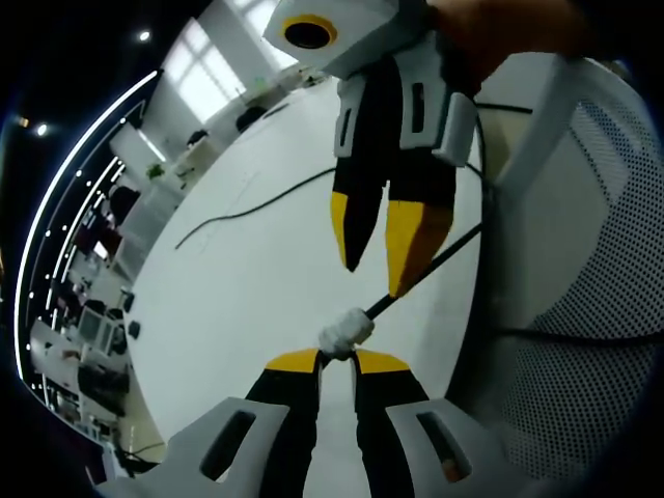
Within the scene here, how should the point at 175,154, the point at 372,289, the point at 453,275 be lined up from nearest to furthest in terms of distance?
the point at 453,275, the point at 372,289, the point at 175,154

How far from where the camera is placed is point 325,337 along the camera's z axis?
4.49 inches

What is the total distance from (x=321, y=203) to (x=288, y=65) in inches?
100.73

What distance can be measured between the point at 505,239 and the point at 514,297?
7.2 cm

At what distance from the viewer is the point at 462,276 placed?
0.213m

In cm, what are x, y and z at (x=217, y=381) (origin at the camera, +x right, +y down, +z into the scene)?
(-18.5, 20.4, 26.3)

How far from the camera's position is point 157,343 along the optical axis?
383 millimetres

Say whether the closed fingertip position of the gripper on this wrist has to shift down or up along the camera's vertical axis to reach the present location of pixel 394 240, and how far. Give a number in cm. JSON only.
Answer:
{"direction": "up", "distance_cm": 6.3}

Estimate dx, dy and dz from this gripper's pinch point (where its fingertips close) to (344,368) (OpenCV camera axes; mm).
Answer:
(6, 69, 97)

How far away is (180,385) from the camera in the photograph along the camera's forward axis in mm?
285

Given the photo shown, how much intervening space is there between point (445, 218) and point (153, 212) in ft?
4.770

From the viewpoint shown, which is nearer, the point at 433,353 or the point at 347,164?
the point at 347,164

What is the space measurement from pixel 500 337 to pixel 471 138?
0.186 m

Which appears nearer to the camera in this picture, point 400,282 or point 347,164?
point 400,282

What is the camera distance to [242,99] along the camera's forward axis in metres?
2.339

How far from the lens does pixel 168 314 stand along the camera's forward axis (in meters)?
0.419

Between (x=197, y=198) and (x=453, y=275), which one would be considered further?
(x=197, y=198)

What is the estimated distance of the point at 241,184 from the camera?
0.598 meters

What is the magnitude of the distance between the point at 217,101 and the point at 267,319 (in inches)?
149.88

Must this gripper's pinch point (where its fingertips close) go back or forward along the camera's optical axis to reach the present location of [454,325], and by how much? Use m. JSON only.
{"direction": "forward", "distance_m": 0.074}

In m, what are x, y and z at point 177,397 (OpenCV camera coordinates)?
(-0.307, 0.286, 0.270)

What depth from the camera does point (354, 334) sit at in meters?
0.112

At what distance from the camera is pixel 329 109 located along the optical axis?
680 mm

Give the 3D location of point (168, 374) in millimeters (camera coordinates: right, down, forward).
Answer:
(-359, 265, 312)

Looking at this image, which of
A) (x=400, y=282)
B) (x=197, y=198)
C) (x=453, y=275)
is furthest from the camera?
(x=197, y=198)

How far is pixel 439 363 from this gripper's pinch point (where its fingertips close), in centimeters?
12.5

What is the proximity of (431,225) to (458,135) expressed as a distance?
39mm
